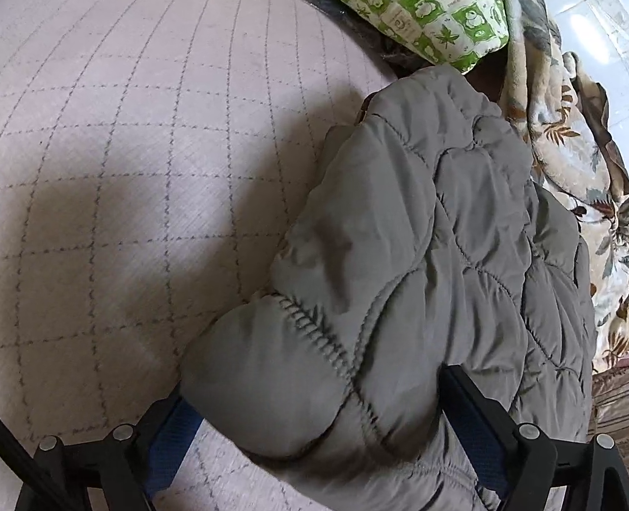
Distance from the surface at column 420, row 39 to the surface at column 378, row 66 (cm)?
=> Around 10 cm, point to point.
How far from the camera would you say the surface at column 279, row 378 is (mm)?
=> Close to 68 mm.
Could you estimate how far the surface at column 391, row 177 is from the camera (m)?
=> Estimated at 0.11 m.
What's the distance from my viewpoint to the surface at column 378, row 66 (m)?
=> Depth: 0.37 m.
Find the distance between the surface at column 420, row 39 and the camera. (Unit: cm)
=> The camera is 27 cm from the surface at column 420, row 39.
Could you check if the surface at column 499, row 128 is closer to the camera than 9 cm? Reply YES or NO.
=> NO
